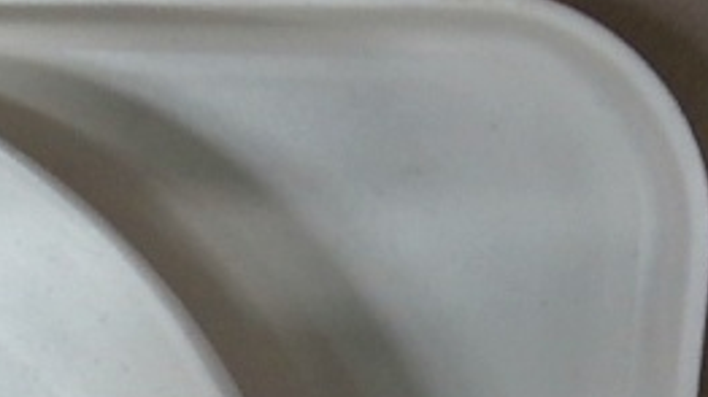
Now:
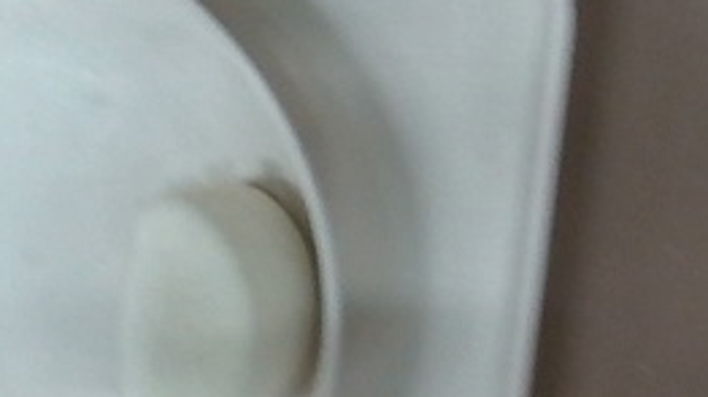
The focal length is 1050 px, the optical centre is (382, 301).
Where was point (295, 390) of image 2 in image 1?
out of view
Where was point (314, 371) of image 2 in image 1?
out of view
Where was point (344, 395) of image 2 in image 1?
out of view
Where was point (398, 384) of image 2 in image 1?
out of view
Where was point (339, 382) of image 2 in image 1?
out of view
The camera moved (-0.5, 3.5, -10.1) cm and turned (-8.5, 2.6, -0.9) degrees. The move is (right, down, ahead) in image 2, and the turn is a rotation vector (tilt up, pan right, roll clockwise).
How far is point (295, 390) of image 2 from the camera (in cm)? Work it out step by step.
Same point in image 1: out of view, so can't triangulate
Depth ~ 30.1 cm
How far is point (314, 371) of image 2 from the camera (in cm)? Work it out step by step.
Same point in image 1: out of view, so can't triangulate
Depth ~ 29.6 cm
